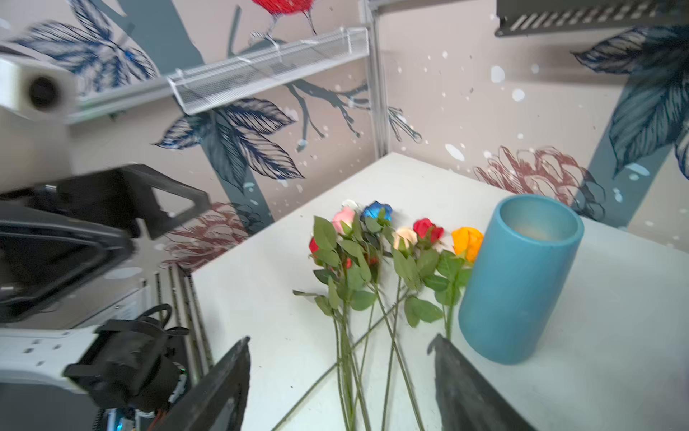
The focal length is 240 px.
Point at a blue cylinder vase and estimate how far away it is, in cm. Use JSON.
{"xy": [522, 289], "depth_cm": 24.5}
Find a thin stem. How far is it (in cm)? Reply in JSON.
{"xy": [407, 383], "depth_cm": 33.6}
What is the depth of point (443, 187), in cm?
65.8
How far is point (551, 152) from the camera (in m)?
0.510
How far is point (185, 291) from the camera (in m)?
0.562
